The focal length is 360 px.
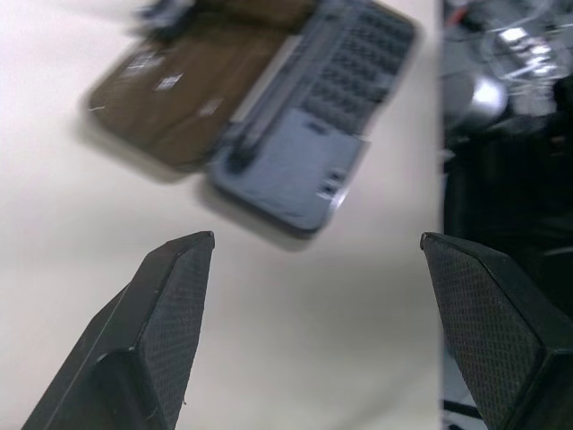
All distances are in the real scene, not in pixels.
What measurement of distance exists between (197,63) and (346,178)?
0.429 ft

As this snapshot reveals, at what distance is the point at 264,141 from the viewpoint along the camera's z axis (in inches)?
9.03

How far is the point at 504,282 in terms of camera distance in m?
0.068

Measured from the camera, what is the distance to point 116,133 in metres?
0.217

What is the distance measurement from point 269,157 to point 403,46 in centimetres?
15.4

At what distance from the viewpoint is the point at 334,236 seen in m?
0.228

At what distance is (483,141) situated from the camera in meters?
0.400

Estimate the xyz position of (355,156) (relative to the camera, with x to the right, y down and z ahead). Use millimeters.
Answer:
(48, -41, 242)

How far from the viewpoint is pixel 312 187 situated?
22.4 cm

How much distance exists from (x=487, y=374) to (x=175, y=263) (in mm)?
68

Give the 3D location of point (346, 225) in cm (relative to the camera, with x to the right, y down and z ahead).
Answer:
(4.0, 0.6, 23.2)

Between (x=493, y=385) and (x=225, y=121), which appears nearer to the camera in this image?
(x=493, y=385)

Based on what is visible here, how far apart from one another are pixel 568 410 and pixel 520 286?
0.021 m

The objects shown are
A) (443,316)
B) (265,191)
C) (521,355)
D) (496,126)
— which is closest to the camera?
(521,355)

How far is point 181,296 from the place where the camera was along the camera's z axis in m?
0.075

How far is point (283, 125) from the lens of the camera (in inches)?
9.33

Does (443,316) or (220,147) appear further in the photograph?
(220,147)

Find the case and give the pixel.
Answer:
[304,152]
